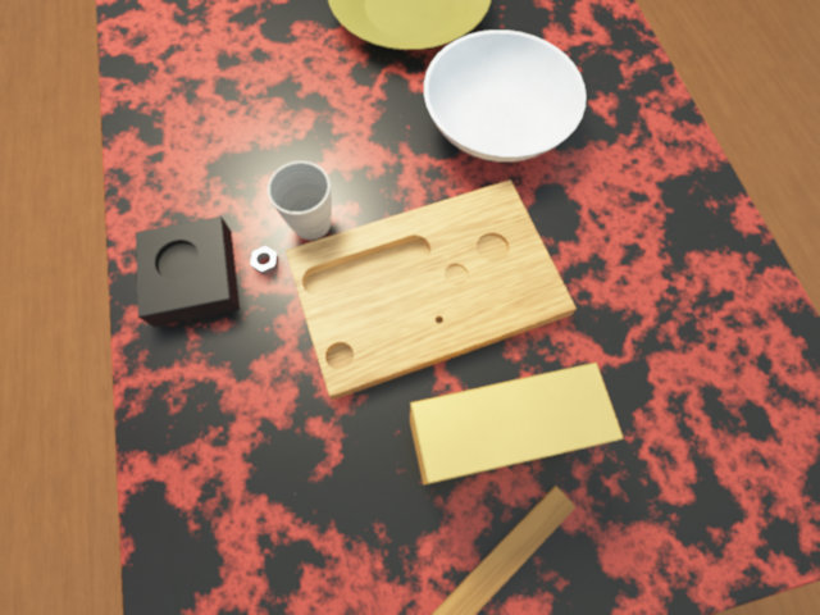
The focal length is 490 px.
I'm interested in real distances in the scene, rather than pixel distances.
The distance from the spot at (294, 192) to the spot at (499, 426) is 25.4 centimetres.
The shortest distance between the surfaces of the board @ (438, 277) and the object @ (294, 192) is 0.6 centimetres.
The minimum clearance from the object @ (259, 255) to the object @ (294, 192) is 2.3 centimetres.
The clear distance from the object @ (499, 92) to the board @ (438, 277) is 1.5 centimetres.
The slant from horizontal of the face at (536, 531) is 0 degrees.
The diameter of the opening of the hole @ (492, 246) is 2.7 centimetres.
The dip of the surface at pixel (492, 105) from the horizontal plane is 0 degrees.
